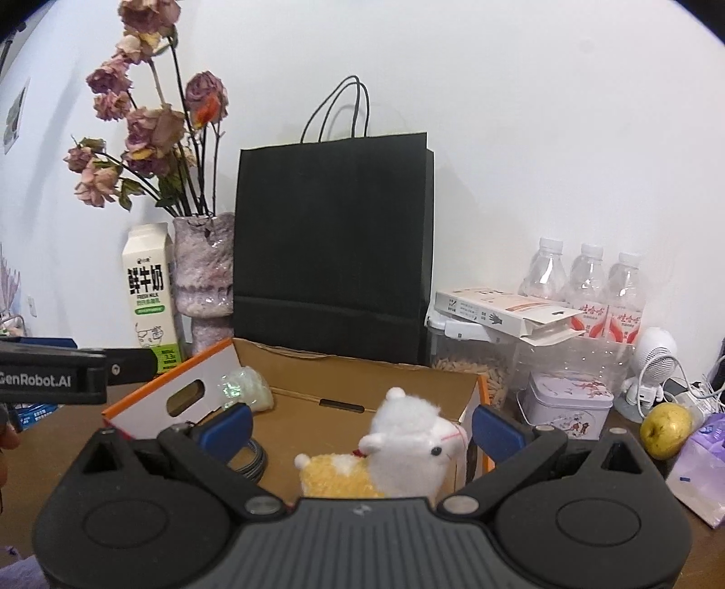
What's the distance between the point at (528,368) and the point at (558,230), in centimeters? around 19.1cm
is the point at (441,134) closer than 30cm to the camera no
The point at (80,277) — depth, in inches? around 28.2in
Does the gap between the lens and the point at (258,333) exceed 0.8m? no
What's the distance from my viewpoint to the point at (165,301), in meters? around 0.435m
